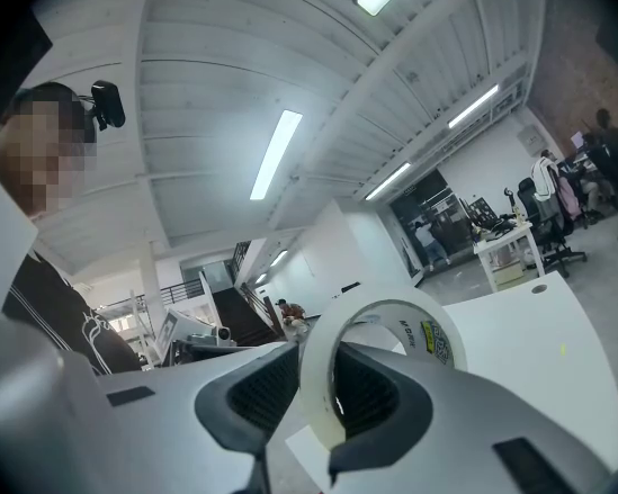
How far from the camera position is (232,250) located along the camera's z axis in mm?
6537

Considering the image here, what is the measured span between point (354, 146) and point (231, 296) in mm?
6231

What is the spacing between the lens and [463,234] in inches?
131.96

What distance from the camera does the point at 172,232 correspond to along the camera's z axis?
2.27 m

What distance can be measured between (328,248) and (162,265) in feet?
22.33

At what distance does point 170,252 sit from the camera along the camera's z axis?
235.6 centimetres

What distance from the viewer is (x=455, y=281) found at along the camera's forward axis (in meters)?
2.77

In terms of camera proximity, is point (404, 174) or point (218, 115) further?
point (404, 174)

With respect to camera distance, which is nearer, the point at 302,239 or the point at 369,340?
the point at 369,340

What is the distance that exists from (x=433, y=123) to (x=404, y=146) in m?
0.70

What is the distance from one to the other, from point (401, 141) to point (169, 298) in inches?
326.83

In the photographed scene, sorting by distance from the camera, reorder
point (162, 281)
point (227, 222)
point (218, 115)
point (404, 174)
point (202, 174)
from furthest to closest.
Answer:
point (162, 281)
point (404, 174)
point (227, 222)
point (202, 174)
point (218, 115)

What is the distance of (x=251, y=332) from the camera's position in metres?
4.33

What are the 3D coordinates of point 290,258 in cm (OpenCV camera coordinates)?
(-53.1, 32.9, 494.6)

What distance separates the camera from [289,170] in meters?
2.35

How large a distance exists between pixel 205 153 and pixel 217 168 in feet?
0.84

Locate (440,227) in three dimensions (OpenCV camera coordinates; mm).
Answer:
(3451, -554, 3751)

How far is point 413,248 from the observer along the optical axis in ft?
14.28

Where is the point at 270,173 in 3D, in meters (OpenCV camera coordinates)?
(-0.409, -0.779, 1.727)

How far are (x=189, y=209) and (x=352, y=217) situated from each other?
2.99 m

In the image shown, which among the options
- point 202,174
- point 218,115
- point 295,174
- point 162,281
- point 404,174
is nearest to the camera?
point 218,115

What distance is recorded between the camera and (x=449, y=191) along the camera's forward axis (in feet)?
11.21

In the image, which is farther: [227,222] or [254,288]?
[254,288]
